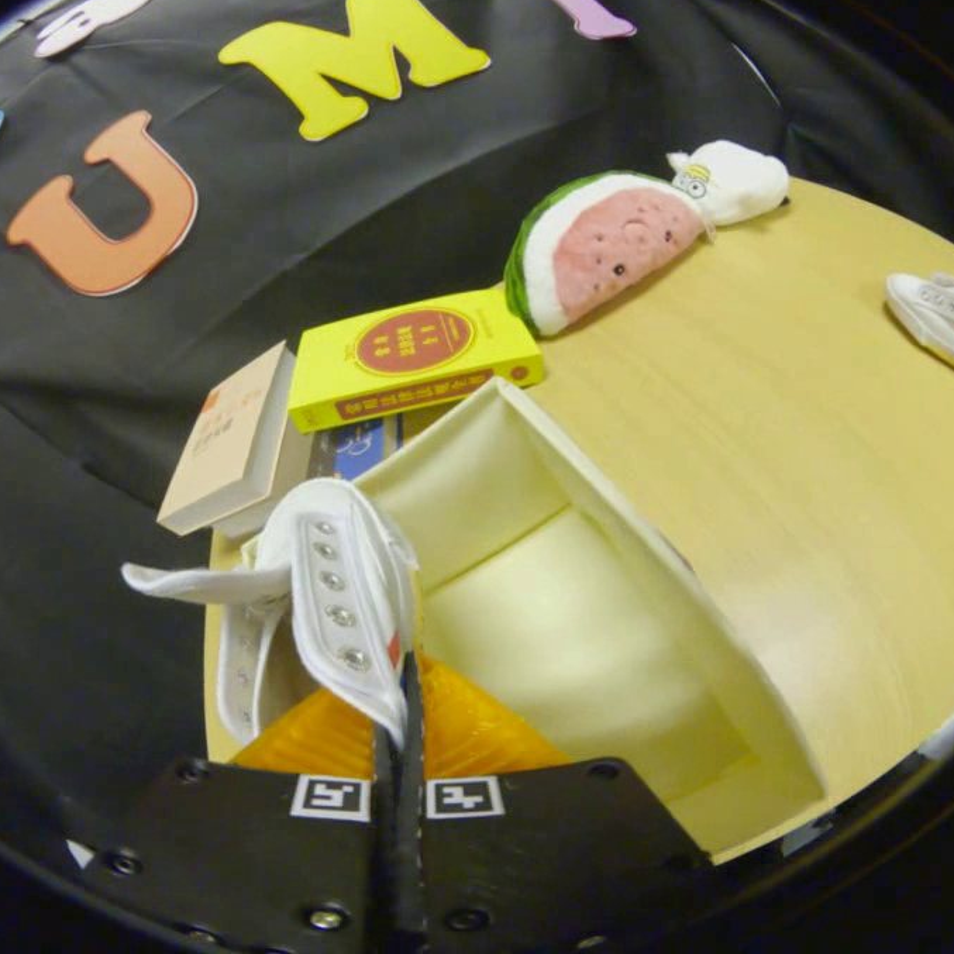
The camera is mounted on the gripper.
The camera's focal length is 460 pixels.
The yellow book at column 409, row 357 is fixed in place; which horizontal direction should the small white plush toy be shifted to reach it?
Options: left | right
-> left
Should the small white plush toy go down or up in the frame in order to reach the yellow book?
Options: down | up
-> down
